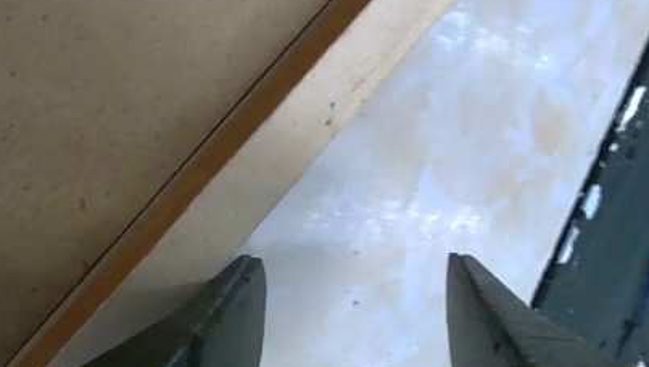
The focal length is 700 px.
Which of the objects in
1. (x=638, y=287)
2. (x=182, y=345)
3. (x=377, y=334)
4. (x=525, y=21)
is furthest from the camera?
(x=638, y=287)

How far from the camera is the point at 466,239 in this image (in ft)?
0.648

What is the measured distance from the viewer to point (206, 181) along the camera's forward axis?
132 millimetres

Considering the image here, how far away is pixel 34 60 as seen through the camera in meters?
0.110

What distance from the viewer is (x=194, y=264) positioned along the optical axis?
13.8cm

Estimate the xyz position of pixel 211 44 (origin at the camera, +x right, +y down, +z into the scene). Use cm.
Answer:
(-2.0, -2.5, 12.3)

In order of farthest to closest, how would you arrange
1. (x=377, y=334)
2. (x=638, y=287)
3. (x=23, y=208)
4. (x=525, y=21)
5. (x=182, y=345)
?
(x=638, y=287) → (x=377, y=334) → (x=525, y=21) → (x=23, y=208) → (x=182, y=345)

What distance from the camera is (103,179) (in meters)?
0.126

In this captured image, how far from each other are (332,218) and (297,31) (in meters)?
0.051

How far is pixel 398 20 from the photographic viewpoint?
13.8 cm

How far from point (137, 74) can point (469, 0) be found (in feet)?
0.263

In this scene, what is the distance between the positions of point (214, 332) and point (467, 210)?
10.8 cm

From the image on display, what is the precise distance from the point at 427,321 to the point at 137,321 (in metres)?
0.097

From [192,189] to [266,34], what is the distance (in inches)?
1.27

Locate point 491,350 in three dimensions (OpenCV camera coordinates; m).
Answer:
(0.024, 0.024, 0.100)

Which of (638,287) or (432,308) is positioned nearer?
(432,308)

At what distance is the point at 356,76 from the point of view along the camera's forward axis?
13.9 centimetres

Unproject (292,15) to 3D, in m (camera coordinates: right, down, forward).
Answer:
(-0.006, -0.031, 0.129)

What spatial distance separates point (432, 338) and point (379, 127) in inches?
3.11

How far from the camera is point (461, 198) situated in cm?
18.9

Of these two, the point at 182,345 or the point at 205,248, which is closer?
the point at 182,345

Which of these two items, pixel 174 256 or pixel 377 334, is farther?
pixel 377 334

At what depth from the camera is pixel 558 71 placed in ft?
0.615
